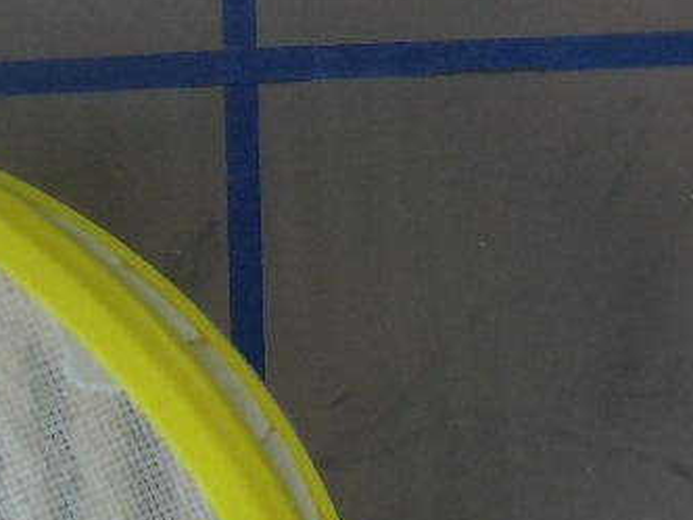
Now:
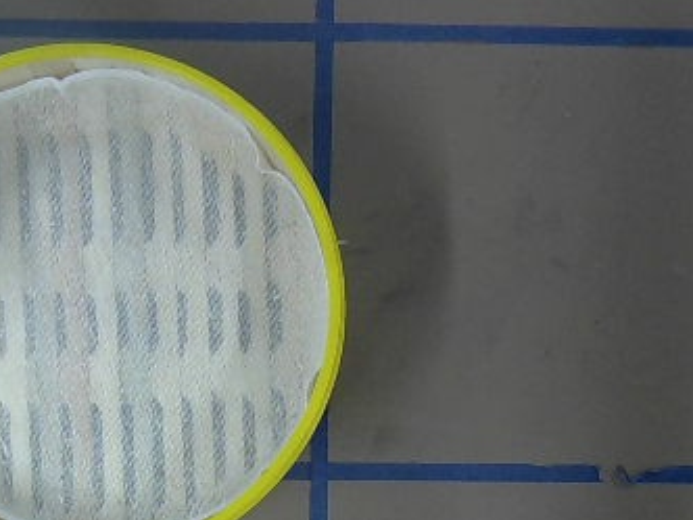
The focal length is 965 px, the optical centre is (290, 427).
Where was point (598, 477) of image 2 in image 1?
out of view
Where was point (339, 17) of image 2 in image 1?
[266, 39]
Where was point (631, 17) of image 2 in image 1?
out of view
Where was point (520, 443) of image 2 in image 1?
out of view
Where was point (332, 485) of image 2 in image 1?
out of view
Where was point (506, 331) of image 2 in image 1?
out of view
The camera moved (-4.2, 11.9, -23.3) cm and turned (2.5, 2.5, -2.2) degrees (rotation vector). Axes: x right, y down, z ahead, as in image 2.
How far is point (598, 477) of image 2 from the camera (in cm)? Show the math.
Match in image 1: out of view, so can't triangulate
Depth ≈ 52.8 cm
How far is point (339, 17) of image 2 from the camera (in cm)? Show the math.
Match in image 1: (266, 39)
Lens distortion: small
With the camera's turn undone = (266, 39) rotated by (-2.5, -2.5, 2.2) degrees = (238, 85)
Parallax in x = 238 − 339 = -101 px
Pixels from centre = 238 − 290 = -52 px
Depth = (focal length × move right − pixels from centre × move ahead) ÷ parallax = (965 × (-4.2) − (-52) × (-23.3)) ÷ (-101) = (-4053 − 1211.6) ÷ (-101) = -5264.6 ÷ (-101) = 52.1 cm
